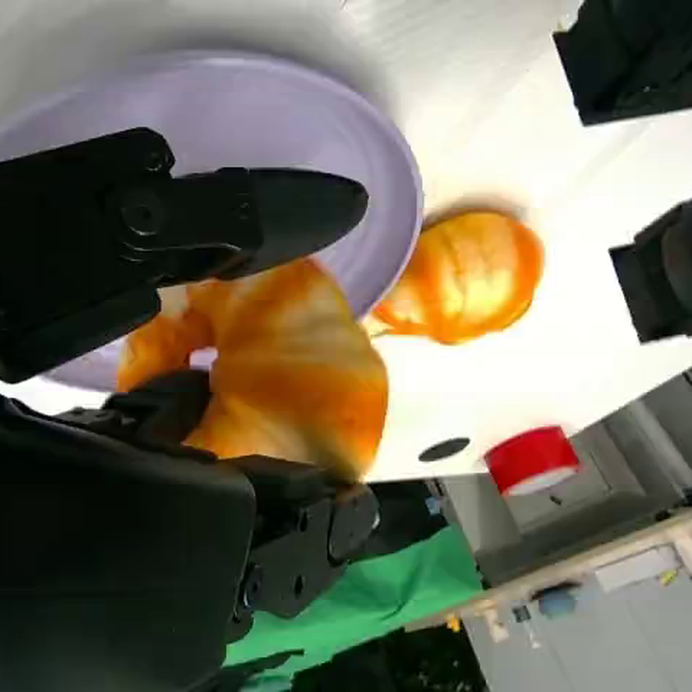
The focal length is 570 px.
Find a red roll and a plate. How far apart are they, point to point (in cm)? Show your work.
Red roll: at (534, 459), depth ≈ 61.2 cm
Plate: at (240, 121), depth ≈ 20.0 cm
Difference in the image plane ≈ 36.0 cm
Depth difference = 61.2 − 20.0 = 41.2 cm
Straight-line distance = √(difference in the image plane² + depth difference²) = √(36.0² + 41.2²) = 54.7 cm
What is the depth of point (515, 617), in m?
2.260
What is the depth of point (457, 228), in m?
0.274
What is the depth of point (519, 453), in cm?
62.2
